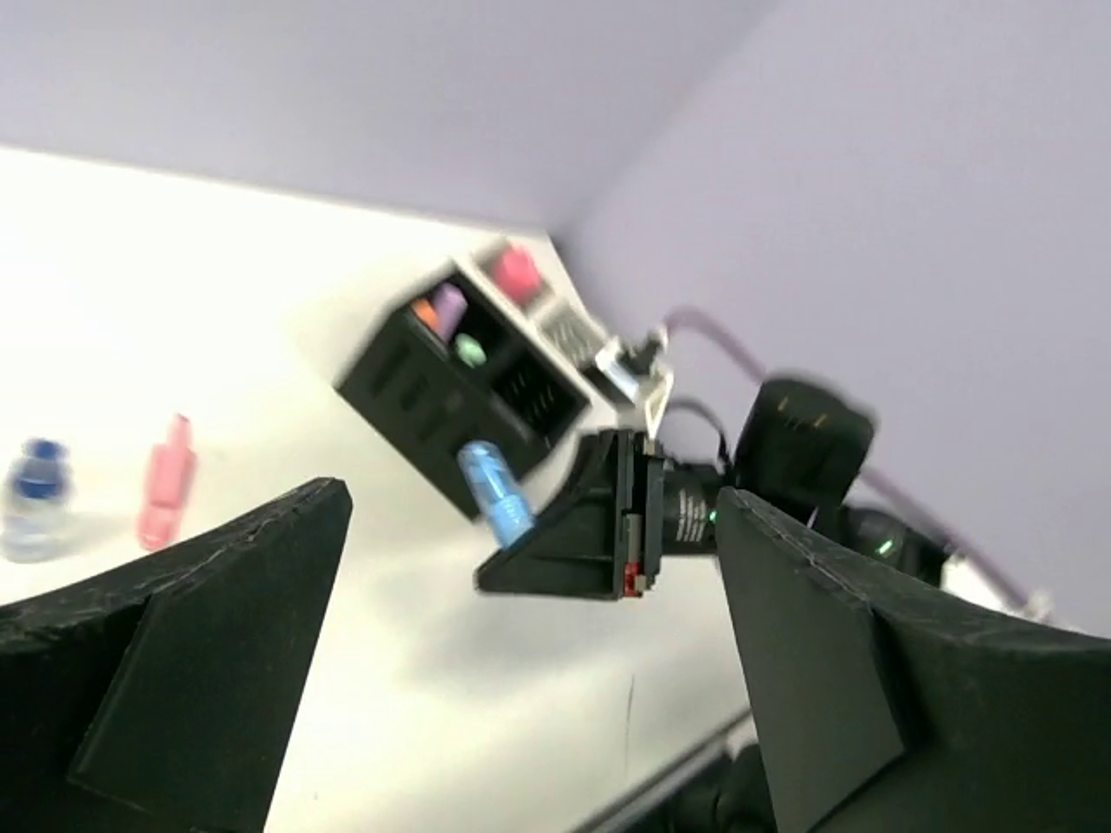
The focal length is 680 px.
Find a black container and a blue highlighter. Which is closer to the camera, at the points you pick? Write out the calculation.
Black container: at (434, 382), depth ~ 59.1 cm
Blue highlighter: at (495, 491), depth ~ 40.4 cm
Depths: 40.4 < 59.1
Answer: blue highlighter
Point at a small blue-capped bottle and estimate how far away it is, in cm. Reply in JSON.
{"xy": [35, 495], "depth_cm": 37.7}
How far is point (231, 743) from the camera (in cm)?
10.0
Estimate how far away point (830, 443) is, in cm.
37.9
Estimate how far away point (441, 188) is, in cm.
85.6
